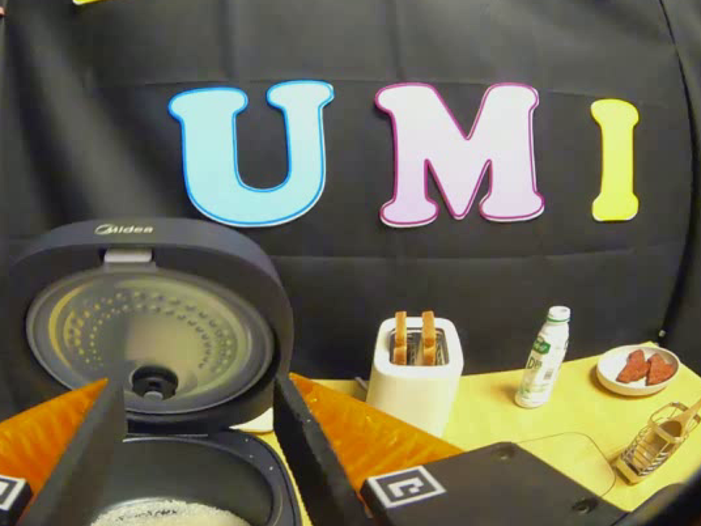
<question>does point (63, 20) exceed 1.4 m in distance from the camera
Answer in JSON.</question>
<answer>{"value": false}</answer>
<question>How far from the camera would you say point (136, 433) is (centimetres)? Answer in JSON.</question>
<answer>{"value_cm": 36.9}</answer>
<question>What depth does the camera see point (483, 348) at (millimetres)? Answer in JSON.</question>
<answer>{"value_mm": 899}</answer>
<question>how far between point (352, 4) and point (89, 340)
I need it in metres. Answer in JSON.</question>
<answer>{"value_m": 0.847}</answer>
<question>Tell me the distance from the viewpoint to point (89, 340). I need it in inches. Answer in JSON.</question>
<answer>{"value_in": 12.4}</answer>
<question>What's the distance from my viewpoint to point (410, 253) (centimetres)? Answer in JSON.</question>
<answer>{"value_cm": 85.6}</answer>
